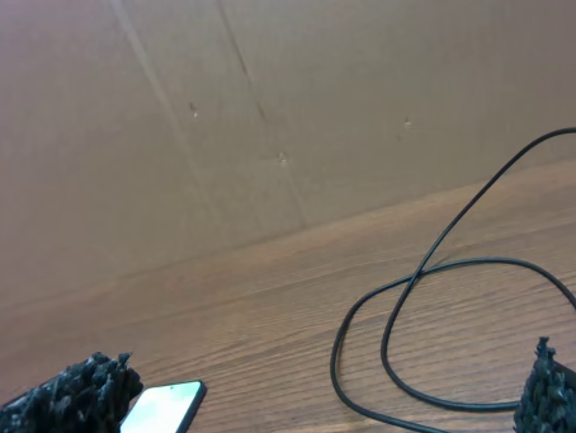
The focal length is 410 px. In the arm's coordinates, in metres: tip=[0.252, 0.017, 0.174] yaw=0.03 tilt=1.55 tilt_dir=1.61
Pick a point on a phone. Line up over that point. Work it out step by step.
Phone: at (156, 423)
Spot straight below the gripper: below the picture
Error right in the picture: about -0.230 m
Error up in the picture: about 0.185 m
Picture right, in the arm's axes = (cos(yaw), sin(yaw)) = (cos(0.03), sin(0.03)) = (1.000, 0.030)
Picture up, in the arm's axes = (-sin(yaw), cos(yaw)) = (-0.030, 1.000)
Move = error right * picture right + error up * picture up = -0.230 * (1.000, 0.030) + 0.185 * (-0.030, 1.000) = (-0.236, 0.178) m
Goal = tip + move = (0.252, 0.017) + (-0.236, 0.178) = (0.016, 0.195) m
Length of the move = sqrt((-0.236)^2 + 0.178^2) = 0.296 m
Already lined up (within 0.02 m)? 0.296 >= 0.02, so no
